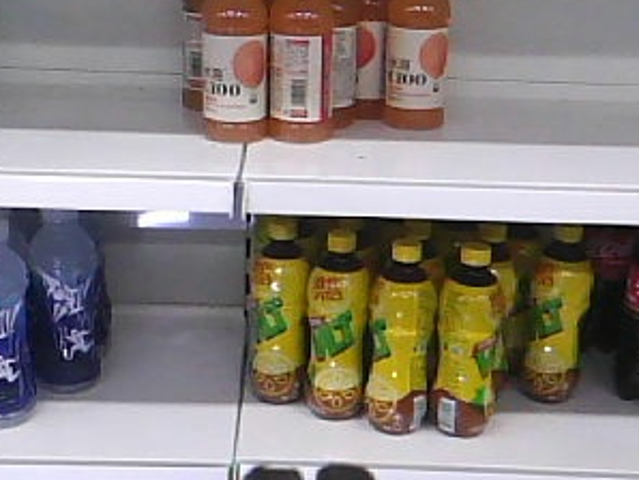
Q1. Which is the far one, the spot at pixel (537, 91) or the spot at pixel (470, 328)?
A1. the spot at pixel (537, 91)

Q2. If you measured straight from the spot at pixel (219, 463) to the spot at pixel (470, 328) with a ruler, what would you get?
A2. 11.1 inches

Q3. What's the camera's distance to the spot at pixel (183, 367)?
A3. 47.9 inches

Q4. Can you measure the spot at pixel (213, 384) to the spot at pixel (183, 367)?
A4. 2.1 inches

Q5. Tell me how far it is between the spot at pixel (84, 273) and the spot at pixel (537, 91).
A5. 22.0 inches

